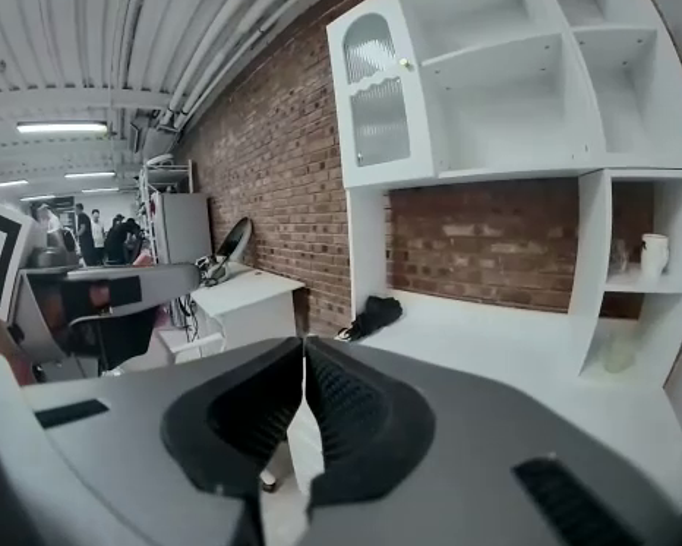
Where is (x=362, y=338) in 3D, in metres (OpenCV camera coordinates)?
(0.075, 0.227, 0.777)

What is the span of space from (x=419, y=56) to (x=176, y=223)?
8.010ft

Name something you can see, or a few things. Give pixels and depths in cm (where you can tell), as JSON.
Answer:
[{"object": "door", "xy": [375, 100], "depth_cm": 54.7}, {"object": "white cup", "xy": [656, 252]}]

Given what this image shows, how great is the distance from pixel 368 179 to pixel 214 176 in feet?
6.872

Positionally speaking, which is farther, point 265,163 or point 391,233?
point 265,163

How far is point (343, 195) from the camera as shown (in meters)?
1.101

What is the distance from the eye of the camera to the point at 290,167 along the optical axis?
4.180ft

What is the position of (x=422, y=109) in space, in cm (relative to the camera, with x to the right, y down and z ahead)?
(23.3, -41.7, 47.9)

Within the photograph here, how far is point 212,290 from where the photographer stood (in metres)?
1.285

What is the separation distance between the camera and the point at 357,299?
840 millimetres

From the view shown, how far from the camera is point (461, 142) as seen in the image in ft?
2.132

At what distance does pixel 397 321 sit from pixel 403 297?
122 mm

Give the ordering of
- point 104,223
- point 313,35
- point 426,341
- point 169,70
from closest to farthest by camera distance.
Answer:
point 426,341 < point 313,35 < point 169,70 < point 104,223

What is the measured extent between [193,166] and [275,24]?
2172mm

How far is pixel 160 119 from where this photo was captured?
184.1 cm

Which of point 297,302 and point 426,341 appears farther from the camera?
point 297,302

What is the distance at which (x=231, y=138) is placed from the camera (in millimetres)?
1616

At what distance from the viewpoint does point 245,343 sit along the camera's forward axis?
1168 mm
